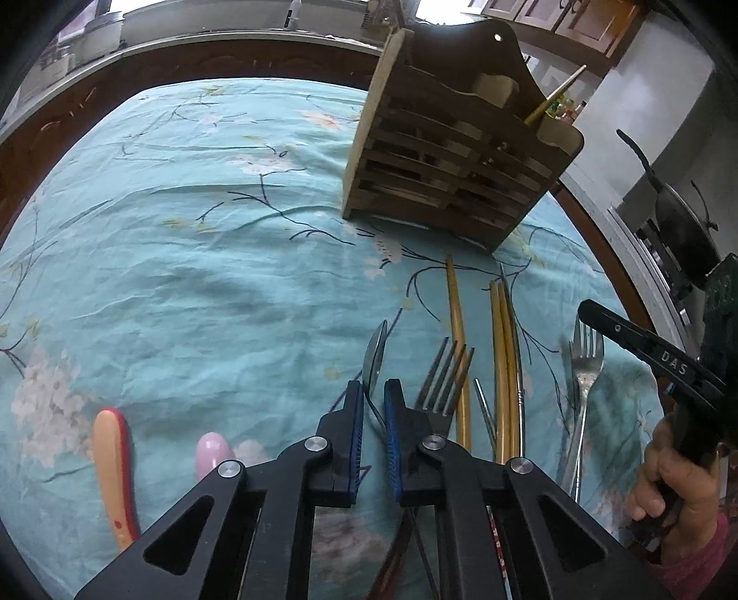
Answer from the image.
Q: Relative to the spot at <188, 461>, how far back does the wooden utensil holder @ <452, 153> sit (cm)?
A: ~6.7cm
Q: I want the one farther from the camera, the teal floral cloth @ <185, 259> or the silver fork @ <584, 369>.
A: the silver fork
Q: The dark fork @ <438, 379> closer than 8cm to the lens? Yes or no?
A: no
